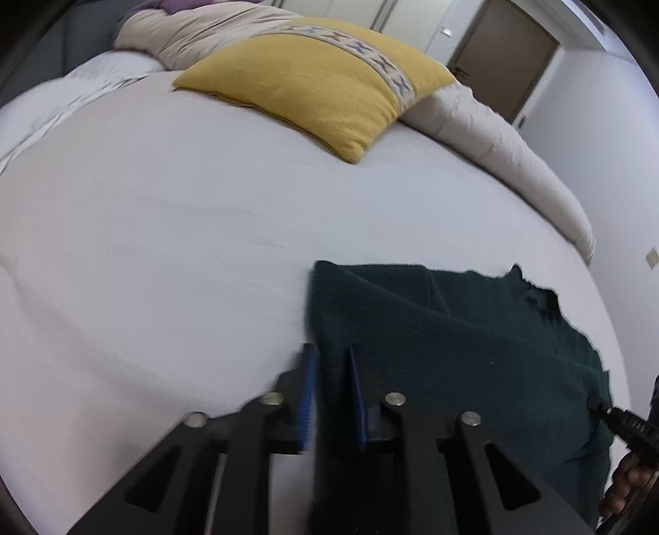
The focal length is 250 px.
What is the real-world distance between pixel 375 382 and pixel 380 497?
0.201 ft

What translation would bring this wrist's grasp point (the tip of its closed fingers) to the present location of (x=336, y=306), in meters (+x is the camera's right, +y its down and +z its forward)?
(0.004, -0.023, 0.006)

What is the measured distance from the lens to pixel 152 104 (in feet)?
0.797

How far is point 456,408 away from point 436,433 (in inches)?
2.92

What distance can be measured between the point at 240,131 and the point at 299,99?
0.291ft

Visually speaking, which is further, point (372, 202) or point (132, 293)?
point (372, 202)

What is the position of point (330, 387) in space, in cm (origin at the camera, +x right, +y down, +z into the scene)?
(0.1, 4.8, 11.0)

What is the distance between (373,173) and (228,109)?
22.9 centimetres

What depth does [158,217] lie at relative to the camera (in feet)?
0.460

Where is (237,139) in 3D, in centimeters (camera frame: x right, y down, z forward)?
(-9.9, -15.5, 22.6)

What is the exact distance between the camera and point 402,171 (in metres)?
0.299

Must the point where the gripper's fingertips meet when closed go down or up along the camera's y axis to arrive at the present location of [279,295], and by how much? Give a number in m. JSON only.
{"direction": "up", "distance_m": 0.029}

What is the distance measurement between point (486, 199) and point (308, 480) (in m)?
0.481

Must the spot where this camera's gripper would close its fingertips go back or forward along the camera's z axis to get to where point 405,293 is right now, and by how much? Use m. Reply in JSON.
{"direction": "forward", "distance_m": 0.027}

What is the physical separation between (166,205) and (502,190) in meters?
0.651

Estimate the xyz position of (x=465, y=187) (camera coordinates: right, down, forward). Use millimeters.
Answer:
(232, -165, 364)

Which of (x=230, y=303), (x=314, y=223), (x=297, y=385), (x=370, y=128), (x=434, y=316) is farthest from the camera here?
(x=370, y=128)

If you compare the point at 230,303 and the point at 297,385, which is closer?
the point at 297,385

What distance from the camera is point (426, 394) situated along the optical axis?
0.119m

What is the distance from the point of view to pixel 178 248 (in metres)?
0.132

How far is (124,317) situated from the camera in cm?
9.8

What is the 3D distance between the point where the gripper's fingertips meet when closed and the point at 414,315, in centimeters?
5.5

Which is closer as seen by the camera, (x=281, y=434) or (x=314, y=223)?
(x=281, y=434)

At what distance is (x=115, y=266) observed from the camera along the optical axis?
4.33 inches

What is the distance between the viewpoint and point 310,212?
0.188 m

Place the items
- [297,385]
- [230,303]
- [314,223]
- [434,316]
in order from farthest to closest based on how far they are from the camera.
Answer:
[314,223]
[434,316]
[230,303]
[297,385]

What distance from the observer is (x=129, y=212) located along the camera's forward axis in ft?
0.439
